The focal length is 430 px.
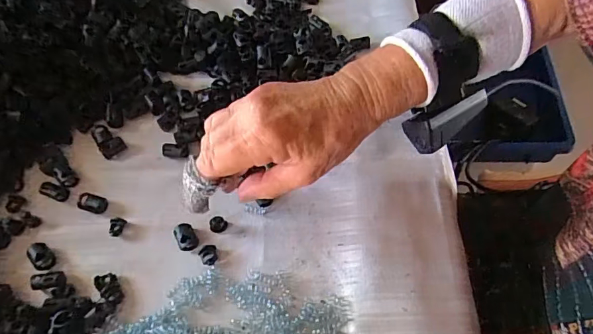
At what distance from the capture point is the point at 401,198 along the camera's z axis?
1.080 feet

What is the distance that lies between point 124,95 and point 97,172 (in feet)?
0.257

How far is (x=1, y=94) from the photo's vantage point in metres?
0.393

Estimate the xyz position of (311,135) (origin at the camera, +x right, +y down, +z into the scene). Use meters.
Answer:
(0.011, -0.020, 0.277)

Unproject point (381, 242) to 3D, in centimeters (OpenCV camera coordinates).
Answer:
(6.3, 5.5, 31.1)

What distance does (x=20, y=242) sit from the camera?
35.8 centimetres

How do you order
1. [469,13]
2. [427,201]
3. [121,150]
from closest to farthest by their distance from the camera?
[469,13], [427,201], [121,150]

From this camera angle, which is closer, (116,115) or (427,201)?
(427,201)

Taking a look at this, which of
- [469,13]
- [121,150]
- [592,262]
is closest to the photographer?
[592,262]

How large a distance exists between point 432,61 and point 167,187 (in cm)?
23.0

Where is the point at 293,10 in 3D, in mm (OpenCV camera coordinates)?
(-1, -159, 450)

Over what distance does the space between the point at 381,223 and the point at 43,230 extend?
0.856 ft

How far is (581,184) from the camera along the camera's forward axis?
29.8 centimetres

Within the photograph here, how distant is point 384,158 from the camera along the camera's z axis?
35.3 centimetres

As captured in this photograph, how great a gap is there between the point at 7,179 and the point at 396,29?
14.47 inches

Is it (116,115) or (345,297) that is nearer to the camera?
(345,297)

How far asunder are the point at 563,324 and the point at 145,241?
0.310m

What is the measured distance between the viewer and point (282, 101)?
28.4 cm

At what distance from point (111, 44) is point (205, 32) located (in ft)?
0.280

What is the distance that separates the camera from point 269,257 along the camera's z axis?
32.7cm

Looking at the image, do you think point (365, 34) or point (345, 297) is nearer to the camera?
point (345, 297)

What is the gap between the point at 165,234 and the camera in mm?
346

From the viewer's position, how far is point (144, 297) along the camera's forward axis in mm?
320
